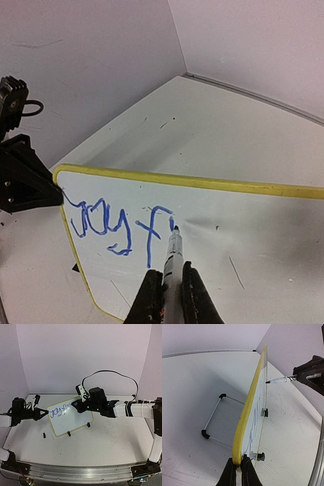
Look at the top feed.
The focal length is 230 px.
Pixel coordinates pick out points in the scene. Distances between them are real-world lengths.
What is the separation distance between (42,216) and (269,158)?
0.47 m

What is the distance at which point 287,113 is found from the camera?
453 millimetres

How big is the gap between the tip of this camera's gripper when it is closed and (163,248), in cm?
8.5

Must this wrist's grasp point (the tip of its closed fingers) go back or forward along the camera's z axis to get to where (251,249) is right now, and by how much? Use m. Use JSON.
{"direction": "forward", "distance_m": 0.048}

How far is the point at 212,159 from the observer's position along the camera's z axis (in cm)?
42.8

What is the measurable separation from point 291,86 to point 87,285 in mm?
544

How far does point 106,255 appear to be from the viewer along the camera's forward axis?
216 millimetres

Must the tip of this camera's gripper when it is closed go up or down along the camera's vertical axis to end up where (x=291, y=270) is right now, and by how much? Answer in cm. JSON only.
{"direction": "down", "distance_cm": 2.4}

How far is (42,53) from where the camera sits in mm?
445

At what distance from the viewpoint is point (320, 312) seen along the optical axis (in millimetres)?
128

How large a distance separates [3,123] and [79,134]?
1.341 feet

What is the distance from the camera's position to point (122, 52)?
1.847ft

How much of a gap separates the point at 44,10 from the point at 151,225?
510mm

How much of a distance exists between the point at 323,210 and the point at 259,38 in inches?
18.11

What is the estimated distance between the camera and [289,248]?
0.13 metres

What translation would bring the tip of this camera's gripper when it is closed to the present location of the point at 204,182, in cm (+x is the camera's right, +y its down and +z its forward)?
(2.1, -3.9, 5.1)

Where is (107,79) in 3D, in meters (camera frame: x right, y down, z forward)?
(-0.144, -0.217, 0.576)

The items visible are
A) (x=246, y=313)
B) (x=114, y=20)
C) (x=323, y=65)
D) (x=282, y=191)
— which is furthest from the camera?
(x=114, y=20)

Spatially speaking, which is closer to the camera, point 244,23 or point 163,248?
point 163,248

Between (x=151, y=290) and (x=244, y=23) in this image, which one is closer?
(x=151, y=290)

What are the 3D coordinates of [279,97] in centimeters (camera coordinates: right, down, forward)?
(28.3, -15.7, 50.2)

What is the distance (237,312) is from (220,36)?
1.894ft

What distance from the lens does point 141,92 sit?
2.161ft

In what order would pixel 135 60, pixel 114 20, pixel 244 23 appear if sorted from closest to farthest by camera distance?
pixel 244 23 → pixel 114 20 → pixel 135 60

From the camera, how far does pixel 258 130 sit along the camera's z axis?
445 mm

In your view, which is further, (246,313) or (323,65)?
(323,65)

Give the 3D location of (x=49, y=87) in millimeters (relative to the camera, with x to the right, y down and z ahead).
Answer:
(-268, -175, 492)
